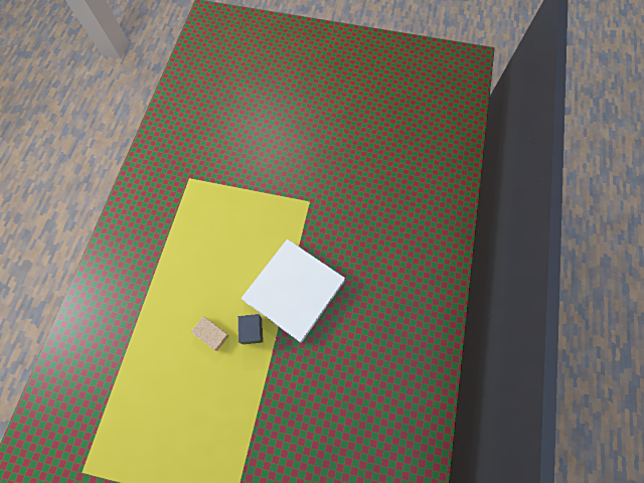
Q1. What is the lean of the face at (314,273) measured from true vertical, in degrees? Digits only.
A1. 90

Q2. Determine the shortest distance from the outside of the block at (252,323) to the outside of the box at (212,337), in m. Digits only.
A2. 0.027

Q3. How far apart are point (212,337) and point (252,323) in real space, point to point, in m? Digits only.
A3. 0.091

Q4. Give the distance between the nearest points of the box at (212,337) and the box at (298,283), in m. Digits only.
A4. 0.077

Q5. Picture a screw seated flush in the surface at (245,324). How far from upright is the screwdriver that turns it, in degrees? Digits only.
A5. 0

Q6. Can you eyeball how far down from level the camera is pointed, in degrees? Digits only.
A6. 70

